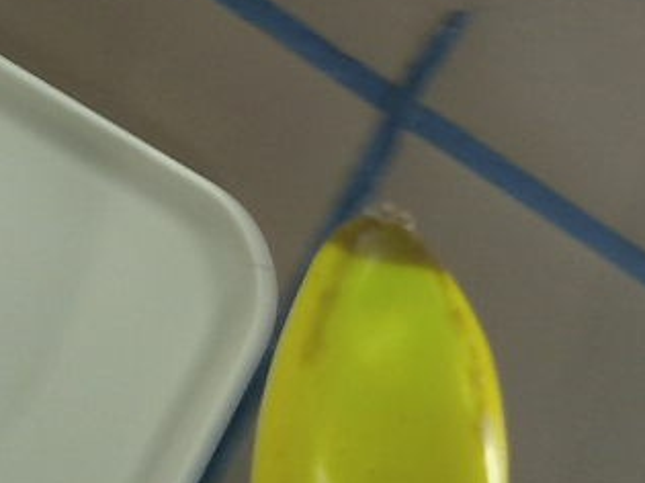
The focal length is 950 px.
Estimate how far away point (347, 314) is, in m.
0.14
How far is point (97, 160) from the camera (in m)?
0.28
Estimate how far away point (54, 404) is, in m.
0.27
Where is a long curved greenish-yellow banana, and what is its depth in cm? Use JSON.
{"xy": [381, 469], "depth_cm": 12.8}
